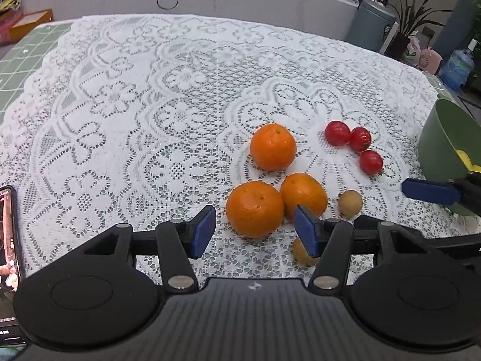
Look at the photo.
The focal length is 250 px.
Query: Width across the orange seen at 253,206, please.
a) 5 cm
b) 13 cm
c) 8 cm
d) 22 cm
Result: a
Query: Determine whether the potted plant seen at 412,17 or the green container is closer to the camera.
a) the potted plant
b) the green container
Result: b
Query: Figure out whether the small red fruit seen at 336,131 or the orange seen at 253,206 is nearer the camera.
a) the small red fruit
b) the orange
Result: b
